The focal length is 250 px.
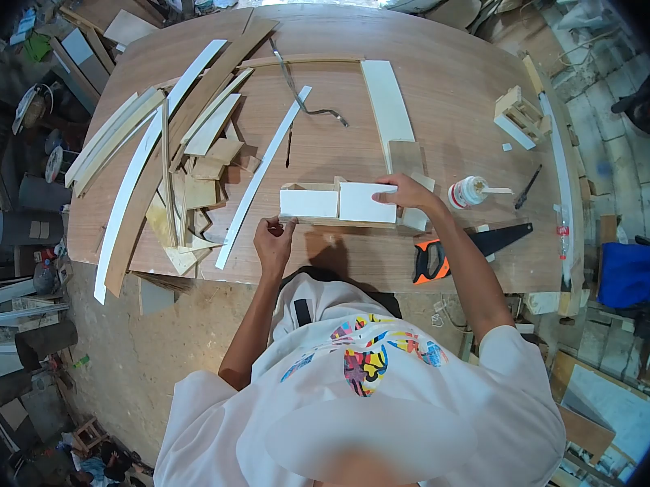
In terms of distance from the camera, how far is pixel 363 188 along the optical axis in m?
0.51

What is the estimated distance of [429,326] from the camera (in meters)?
1.48

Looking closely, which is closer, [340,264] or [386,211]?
[386,211]

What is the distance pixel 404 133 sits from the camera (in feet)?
2.24

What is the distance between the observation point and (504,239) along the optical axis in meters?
0.69

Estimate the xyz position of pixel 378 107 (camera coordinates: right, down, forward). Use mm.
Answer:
(170, -424, 687)

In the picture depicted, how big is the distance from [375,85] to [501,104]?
499 mm

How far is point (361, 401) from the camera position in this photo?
0.718ft

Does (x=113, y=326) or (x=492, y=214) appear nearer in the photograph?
(x=492, y=214)

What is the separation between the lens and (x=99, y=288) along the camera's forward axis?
662mm

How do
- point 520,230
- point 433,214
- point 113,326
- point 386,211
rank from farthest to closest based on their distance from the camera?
1. point 113,326
2. point 520,230
3. point 386,211
4. point 433,214

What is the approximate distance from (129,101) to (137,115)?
109 millimetres

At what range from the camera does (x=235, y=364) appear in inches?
14.86

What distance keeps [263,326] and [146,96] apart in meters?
0.94

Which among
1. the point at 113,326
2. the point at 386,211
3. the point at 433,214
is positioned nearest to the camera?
the point at 433,214

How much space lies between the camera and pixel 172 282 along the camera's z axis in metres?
1.30

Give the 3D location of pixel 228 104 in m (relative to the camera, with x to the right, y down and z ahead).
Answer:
(-0.304, -0.450, 0.667)

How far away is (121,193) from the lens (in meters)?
0.67

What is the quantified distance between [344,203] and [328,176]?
201 millimetres

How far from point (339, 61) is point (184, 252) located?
80.2 cm

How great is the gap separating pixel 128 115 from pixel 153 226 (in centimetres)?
49.2

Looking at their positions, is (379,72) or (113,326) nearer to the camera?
(379,72)

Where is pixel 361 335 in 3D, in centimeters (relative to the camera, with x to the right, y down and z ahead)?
(5.6, 13.7, 35.2)
